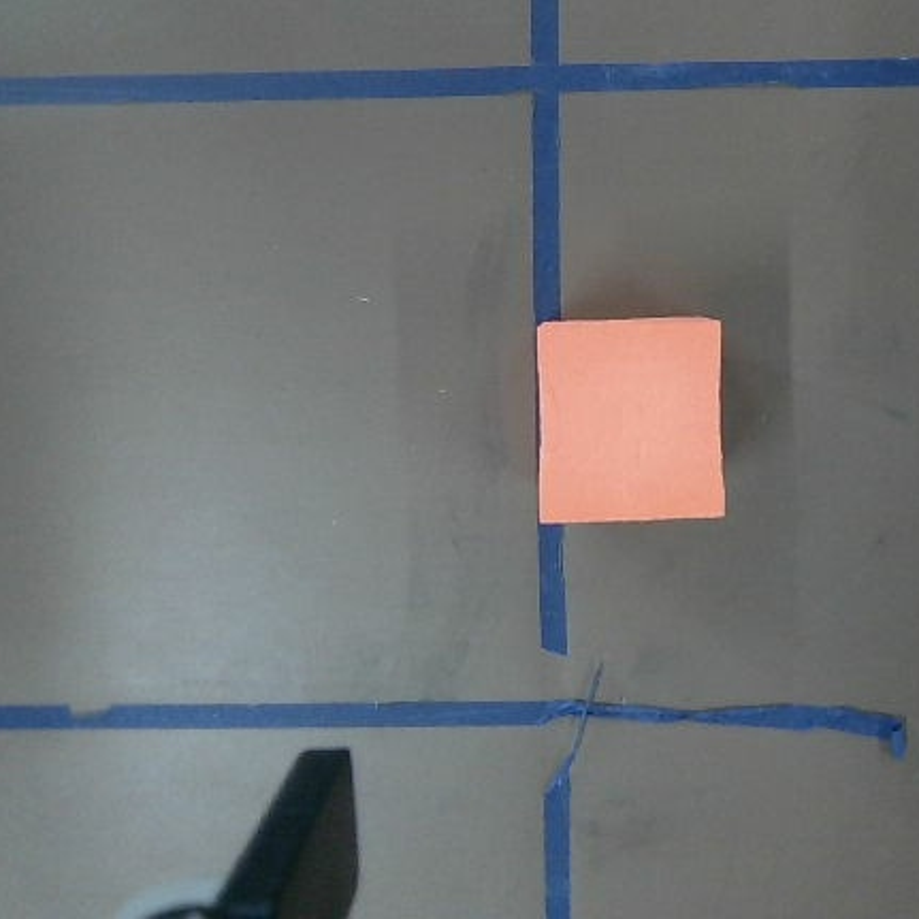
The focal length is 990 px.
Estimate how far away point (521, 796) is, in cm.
39.1
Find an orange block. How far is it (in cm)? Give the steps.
Pixel: (630, 416)
Opposite edges: (627, 321), (632, 519)
Apparent size = √((632 − 627)² + (519 − 321)²) = 198 px
True size ≈ 6.3 cm
Distance = focal length × true size / apparent size = 990 × 6.3 / 198 = 31.5 cm
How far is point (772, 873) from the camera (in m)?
0.392
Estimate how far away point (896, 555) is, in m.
0.377
